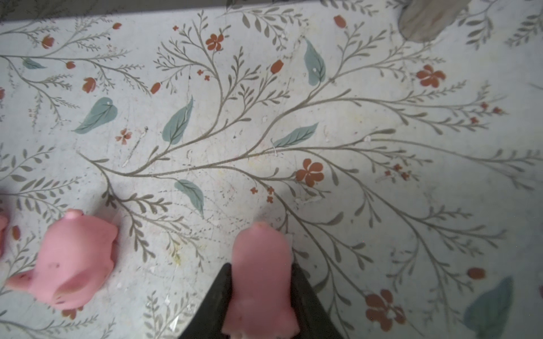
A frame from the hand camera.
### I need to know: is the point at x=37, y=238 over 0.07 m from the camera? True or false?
true

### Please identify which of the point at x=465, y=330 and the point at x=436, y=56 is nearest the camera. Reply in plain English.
The point at x=465, y=330 is in front.

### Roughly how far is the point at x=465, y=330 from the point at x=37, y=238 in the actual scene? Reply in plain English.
About 0.251 m, straight-line.

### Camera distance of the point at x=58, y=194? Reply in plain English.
0.128 m or so.

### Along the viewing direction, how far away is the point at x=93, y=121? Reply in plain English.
Its depth is about 0.134 m.

